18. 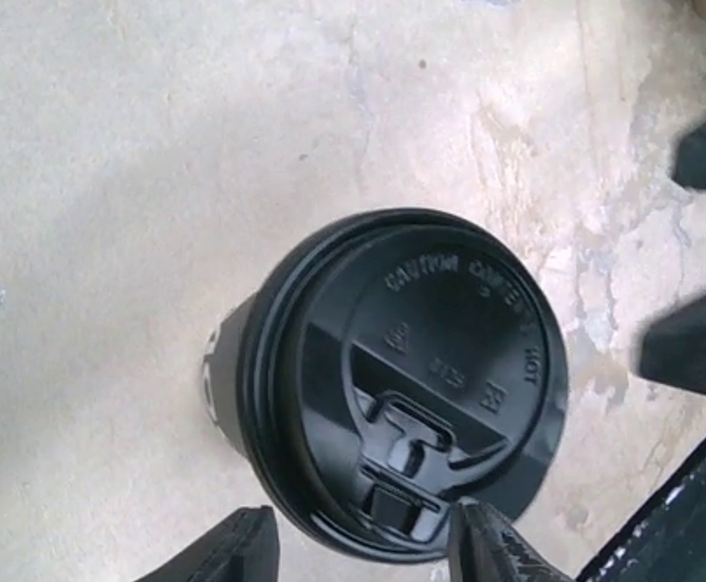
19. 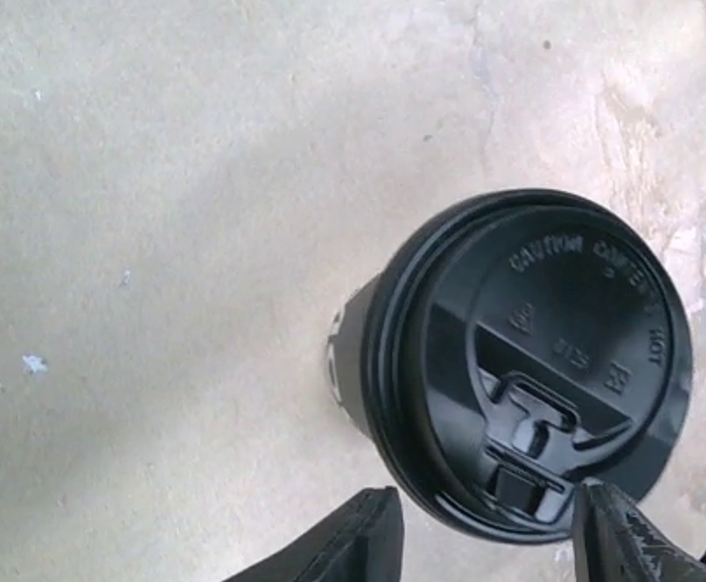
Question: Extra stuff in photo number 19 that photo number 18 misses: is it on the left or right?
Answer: left

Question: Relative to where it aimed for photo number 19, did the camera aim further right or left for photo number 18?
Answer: right

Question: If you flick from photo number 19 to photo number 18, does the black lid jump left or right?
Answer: left

